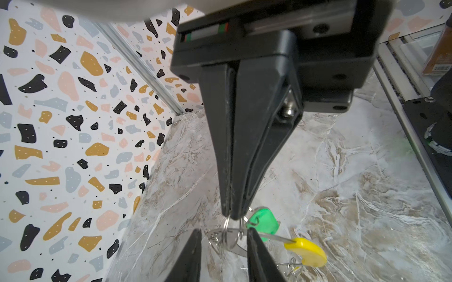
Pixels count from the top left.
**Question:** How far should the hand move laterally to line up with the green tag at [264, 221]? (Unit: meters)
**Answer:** The left-right offset of the green tag at [264, 221] with respect to the end effector is 0.031m right.

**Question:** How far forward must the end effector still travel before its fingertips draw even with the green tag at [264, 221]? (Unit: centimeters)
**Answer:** The approach-axis offset between the TCP and the green tag at [264, 221] is 1.7cm.

